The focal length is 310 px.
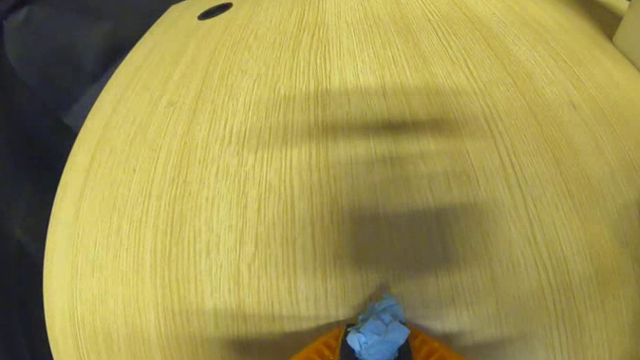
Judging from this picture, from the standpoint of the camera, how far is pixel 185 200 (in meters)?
0.192

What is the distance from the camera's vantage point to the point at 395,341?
4.10 inches

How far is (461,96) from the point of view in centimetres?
19.3

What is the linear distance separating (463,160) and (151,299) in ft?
0.726

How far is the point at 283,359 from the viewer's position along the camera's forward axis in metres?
0.129

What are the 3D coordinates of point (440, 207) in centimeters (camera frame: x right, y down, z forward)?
(6.5, 1.7, 15.5)

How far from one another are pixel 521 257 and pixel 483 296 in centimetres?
3.3

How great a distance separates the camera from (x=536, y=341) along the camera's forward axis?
0.344 feet

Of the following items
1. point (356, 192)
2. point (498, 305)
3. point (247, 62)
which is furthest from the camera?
point (247, 62)

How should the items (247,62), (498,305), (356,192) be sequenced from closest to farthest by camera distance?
(498,305) < (356,192) < (247,62)

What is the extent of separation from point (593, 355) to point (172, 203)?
0.288 m

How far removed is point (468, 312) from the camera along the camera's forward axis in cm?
12.3

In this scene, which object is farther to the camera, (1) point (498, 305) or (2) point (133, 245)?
(2) point (133, 245)

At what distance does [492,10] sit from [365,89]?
21.7 centimetres

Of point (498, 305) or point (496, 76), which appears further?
point (496, 76)

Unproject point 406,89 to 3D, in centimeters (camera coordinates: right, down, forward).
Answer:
(6.0, -7.5, 20.4)

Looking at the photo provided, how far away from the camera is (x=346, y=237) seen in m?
0.157

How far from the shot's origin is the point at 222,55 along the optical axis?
0.276 m

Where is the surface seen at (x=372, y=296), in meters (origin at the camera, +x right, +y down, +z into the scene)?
(0.024, 0.065, 0.137)

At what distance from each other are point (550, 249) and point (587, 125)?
0.125 metres

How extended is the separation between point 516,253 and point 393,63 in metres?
0.182

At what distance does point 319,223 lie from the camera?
0.540ft

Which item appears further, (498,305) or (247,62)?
(247,62)
